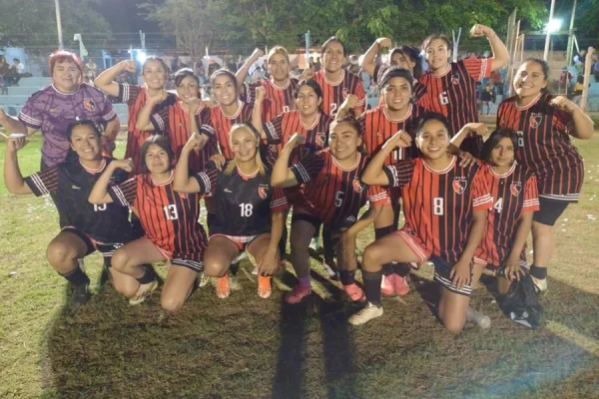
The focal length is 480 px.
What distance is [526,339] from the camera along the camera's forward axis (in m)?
3.18

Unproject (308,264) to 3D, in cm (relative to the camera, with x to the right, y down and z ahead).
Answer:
(8, 53, 386)

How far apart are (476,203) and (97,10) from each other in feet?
127

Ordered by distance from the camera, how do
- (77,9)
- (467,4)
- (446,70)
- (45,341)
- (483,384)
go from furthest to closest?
(77,9) → (467,4) → (446,70) → (45,341) → (483,384)

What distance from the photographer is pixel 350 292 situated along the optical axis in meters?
3.81

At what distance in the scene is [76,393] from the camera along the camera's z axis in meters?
2.77

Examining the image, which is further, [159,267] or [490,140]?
[159,267]

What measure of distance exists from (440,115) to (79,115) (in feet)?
10.1

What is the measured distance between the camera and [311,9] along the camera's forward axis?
1977 centimetres

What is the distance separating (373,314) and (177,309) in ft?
4.93

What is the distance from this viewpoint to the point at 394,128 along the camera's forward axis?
3.81m

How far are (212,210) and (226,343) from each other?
5.04 feet

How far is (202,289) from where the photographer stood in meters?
4.09

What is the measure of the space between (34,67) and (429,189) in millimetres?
20930

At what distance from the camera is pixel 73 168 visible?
383 cm

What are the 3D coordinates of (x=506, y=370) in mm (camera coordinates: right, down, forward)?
(1245, 1029, 2863)

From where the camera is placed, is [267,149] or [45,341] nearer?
[45,341]

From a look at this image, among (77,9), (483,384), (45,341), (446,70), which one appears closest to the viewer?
(483,384)

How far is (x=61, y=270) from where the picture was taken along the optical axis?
12.3 feet

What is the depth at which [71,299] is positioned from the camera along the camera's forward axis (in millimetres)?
3861

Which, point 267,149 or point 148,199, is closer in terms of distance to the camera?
point 148,199

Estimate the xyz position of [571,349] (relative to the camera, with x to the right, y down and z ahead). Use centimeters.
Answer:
(174, 96, 304)

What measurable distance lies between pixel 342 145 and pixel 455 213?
965 millimetres
